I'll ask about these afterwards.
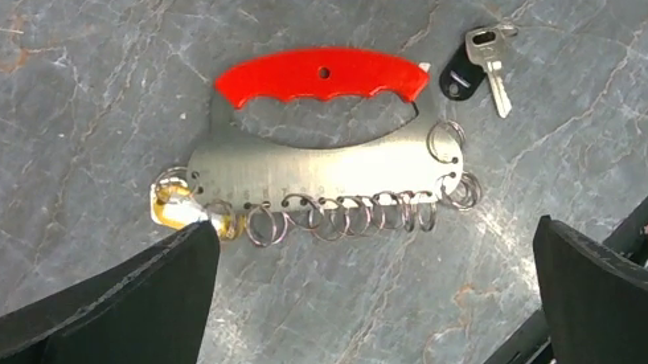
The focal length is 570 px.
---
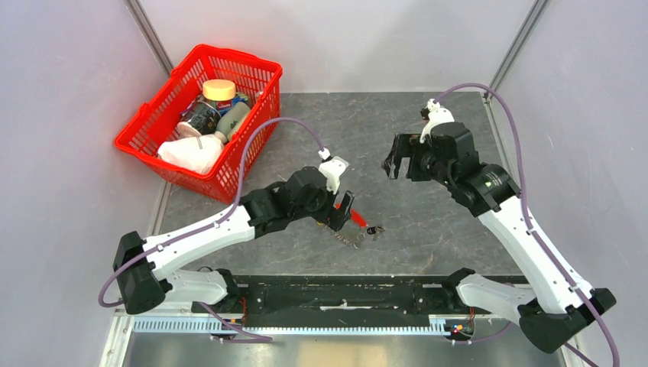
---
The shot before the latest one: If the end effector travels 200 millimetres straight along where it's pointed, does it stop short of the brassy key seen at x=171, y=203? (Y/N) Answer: N
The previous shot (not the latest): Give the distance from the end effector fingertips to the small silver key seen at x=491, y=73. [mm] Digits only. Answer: 206
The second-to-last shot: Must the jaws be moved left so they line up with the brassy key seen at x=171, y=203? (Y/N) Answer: Y
